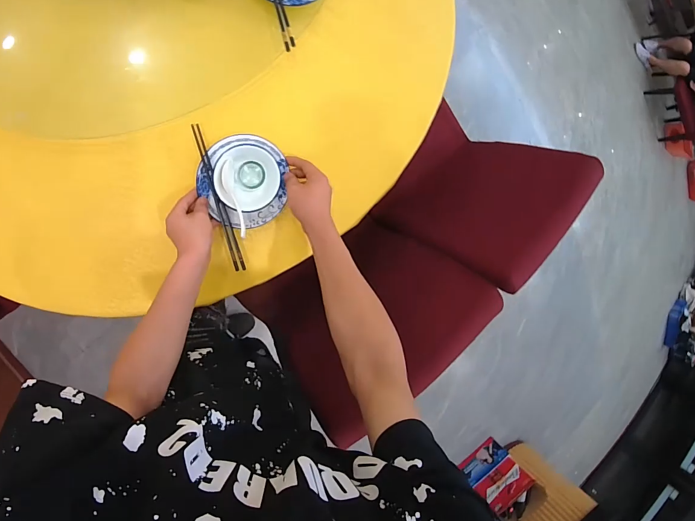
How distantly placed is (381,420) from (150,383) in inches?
11.04

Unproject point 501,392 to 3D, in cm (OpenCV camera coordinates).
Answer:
(101.9, 83.7, 213.6)

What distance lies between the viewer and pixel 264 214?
0.630 metres

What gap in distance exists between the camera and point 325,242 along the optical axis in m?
0.545

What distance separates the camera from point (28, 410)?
0.211m

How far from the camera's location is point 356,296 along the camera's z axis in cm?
49.4

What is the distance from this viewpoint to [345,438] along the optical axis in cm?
62.6

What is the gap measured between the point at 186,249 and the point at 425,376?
0.452 meters

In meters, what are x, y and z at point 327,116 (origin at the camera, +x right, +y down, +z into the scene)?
(-0.029, -0.261, 0.648)

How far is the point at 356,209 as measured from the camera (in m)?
0.708

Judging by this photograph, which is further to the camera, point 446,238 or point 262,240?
point 446,238

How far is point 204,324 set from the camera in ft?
2.142

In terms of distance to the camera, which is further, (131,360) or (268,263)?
(268,263)

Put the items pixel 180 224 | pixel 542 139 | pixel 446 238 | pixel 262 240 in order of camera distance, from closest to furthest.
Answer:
pixel 180 224, pixel 262 240, pixel 446 238, pixel 542 139

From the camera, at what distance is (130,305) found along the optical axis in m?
0.586

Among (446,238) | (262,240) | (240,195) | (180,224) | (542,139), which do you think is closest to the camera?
(180,224)

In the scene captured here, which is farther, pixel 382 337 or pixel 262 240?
pixel 262 240

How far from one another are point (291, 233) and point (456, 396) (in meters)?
1.658

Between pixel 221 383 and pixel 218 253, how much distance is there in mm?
256

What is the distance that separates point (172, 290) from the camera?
0.463 metres

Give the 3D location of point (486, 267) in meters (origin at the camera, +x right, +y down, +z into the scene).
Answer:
(0.285, 0.018, 0.724)

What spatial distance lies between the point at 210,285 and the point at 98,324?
0.968m

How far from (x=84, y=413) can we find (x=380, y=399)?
12.16 inches
